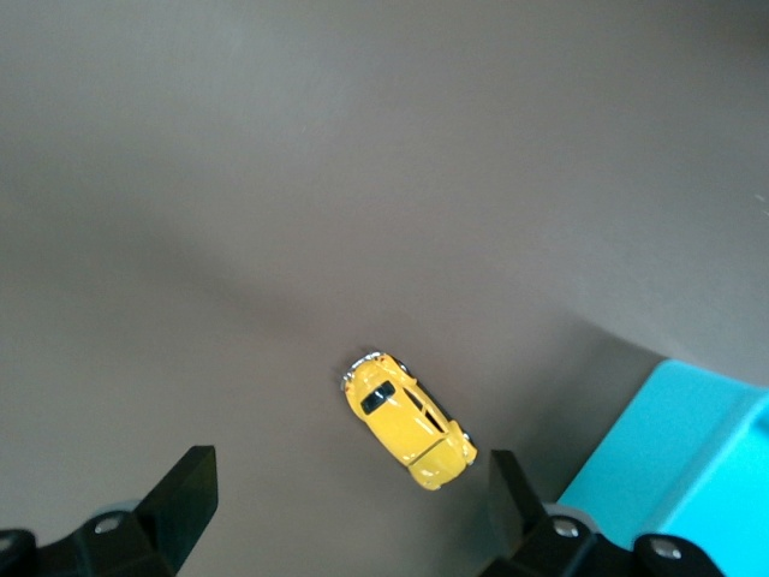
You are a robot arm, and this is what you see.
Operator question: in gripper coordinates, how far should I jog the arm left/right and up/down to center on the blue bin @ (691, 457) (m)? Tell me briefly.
You'd move 0.168 m to the right and 0.034 m down.

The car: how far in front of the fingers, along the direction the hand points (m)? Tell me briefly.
Approximately 0.140 m.

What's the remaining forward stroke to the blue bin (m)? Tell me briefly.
Around 0.067 m to go.

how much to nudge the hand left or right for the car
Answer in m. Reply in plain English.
0.026 m to the right to line up with the car.

